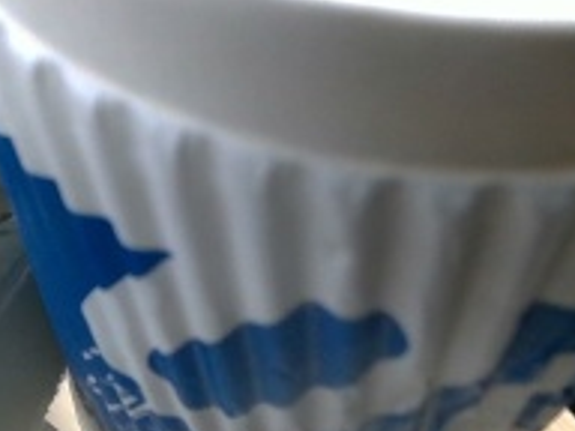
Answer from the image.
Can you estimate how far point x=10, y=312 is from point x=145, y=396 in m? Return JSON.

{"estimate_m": 0.019}

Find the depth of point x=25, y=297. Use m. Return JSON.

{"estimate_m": 0.072}

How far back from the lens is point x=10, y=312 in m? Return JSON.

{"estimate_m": 0.069}

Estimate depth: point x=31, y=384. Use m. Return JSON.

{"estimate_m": 0.075}

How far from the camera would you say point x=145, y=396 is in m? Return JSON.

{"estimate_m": 0.062}

